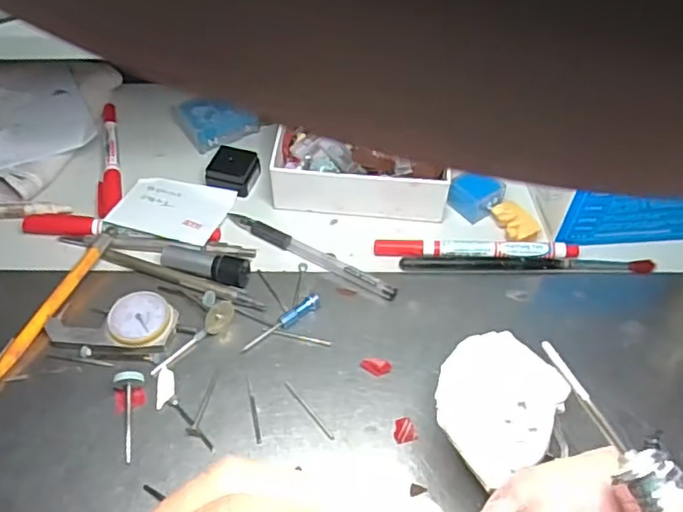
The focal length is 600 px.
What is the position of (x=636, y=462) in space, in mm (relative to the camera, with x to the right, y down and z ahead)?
(59, 41, 123)

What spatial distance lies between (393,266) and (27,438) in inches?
9.57

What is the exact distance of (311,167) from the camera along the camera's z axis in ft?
1.46

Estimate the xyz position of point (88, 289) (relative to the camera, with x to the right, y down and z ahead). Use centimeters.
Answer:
(-16.9, 2.2, 39.5)

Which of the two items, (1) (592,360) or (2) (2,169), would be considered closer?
(1) (592,360)

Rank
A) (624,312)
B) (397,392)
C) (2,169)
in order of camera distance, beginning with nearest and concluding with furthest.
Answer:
(397,392) → (624,312) → (2,169)

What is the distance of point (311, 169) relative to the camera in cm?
44.4

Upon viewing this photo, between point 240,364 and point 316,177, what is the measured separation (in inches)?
5.93

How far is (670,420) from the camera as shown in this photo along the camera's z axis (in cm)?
34.4

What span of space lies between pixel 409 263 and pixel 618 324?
0.444 feet

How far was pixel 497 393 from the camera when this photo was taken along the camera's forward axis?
289 millimetres

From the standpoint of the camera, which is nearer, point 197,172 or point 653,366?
point 653,366

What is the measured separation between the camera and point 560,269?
40.8 centimetres

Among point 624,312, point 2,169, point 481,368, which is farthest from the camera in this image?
point 2,169

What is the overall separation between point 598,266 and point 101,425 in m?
0.33

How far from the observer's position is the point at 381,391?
347 millimetres

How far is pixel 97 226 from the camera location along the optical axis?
0.42 metres

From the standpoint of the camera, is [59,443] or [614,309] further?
[614,309]

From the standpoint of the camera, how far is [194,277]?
15.46 inches

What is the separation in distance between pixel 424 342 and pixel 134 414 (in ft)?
0.57

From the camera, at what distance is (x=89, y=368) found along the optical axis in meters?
0.35

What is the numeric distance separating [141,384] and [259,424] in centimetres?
7.3

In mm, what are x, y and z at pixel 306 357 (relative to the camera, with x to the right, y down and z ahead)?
(-21, 61, 361)
